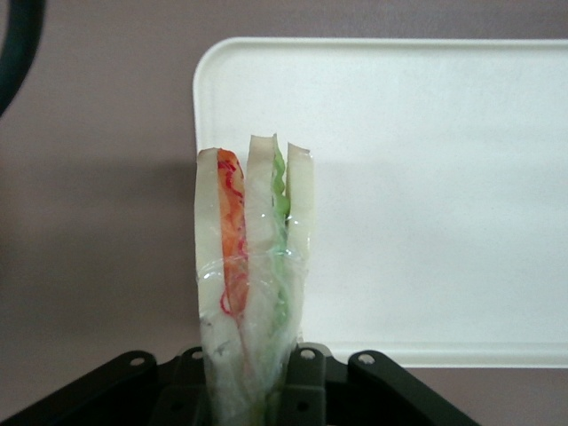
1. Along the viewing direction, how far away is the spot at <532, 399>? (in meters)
0.34
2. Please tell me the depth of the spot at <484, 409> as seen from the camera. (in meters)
0.34
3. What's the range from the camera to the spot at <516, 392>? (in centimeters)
33
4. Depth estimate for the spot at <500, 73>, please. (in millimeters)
247
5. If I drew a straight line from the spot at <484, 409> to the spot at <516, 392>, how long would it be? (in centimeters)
3
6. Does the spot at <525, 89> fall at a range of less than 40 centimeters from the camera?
yes
